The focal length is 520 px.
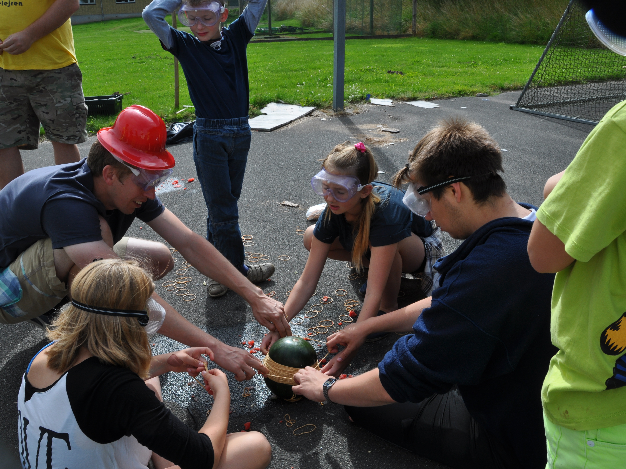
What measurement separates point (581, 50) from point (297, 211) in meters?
9.67

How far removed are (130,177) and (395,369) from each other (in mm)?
1744

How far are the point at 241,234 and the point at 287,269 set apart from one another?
881 mm

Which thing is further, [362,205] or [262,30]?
[262,30]

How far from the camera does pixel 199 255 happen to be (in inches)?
137

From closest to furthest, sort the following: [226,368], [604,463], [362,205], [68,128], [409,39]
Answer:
[604,463] → [226,368] → [362,205] → [68,128] → [409,39]

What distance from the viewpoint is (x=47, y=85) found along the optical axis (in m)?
4.62

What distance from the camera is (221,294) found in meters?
4.12

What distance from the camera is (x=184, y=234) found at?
3.46 meters

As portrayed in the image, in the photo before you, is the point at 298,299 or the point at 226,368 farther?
the point at 298,299

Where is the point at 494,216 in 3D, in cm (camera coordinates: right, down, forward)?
(74, -7, 213)

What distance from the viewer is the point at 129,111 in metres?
2.93

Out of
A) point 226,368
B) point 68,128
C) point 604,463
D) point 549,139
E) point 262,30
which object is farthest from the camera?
point 262,30

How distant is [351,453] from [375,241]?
1.28 meters

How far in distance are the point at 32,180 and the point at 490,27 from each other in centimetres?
2483

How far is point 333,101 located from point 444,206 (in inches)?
334

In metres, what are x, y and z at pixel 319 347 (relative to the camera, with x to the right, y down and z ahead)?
(0.05, 0.78, 3.56)

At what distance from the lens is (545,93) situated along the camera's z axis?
38.3 feet

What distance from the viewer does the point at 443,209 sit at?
2.18 m

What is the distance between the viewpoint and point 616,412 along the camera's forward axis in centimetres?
149

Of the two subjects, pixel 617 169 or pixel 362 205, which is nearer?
pixel 617 169

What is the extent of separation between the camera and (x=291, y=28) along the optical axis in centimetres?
2993

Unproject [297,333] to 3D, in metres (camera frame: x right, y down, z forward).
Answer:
(-0.11, 0.71, 3.69)
